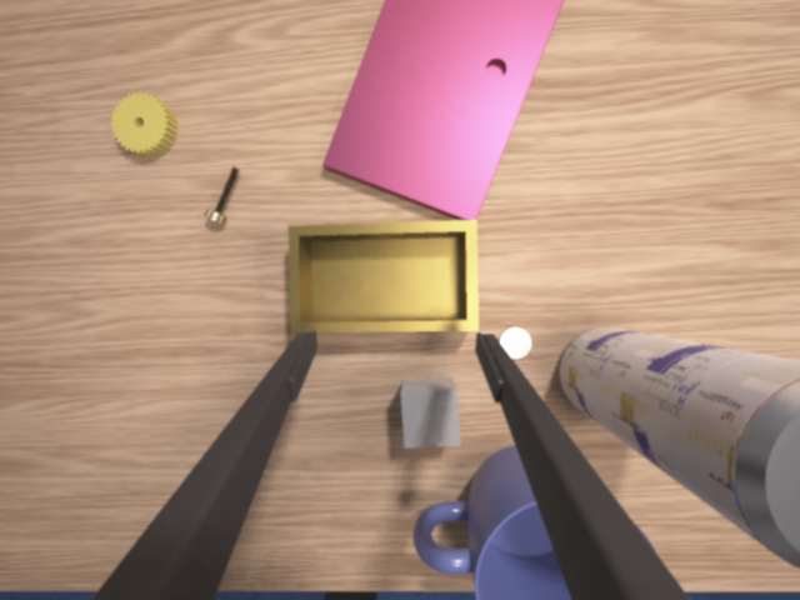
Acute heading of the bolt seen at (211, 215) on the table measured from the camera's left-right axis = 66°
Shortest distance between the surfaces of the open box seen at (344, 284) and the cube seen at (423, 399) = 3cm
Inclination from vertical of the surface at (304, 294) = 2°
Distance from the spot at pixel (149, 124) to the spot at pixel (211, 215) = 7cm
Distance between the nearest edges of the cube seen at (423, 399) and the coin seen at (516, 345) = 3cm
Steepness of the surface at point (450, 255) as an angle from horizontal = 0°
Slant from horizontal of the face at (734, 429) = 90°
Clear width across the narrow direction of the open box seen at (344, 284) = 5cm
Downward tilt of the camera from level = 86°
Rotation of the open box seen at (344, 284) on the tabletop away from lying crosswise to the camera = 1°
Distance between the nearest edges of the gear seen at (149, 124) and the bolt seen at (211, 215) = 4cm
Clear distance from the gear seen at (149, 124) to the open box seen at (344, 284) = 10cm
